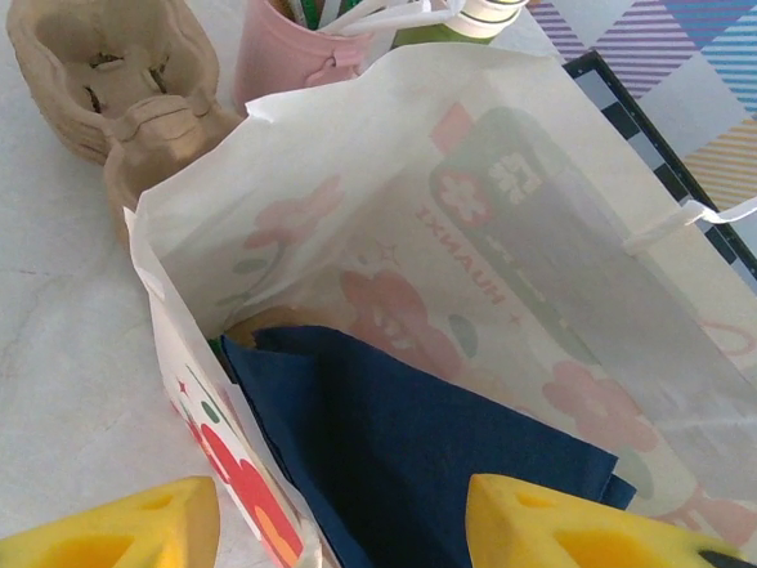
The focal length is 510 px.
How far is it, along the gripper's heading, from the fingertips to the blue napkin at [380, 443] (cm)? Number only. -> 8.4
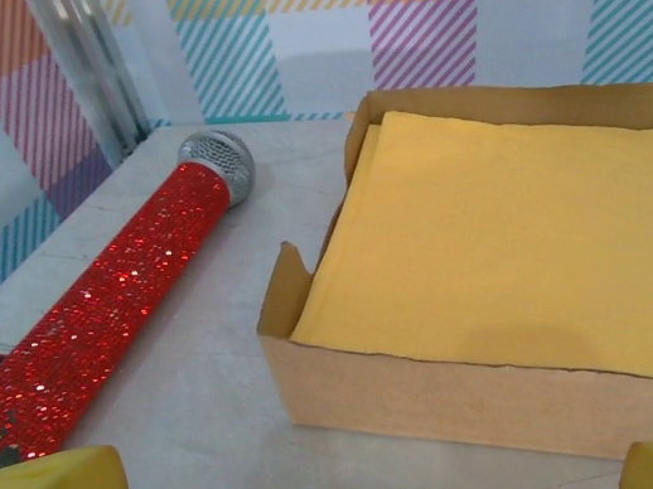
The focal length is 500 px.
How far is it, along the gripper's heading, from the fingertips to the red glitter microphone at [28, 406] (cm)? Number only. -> 8.3
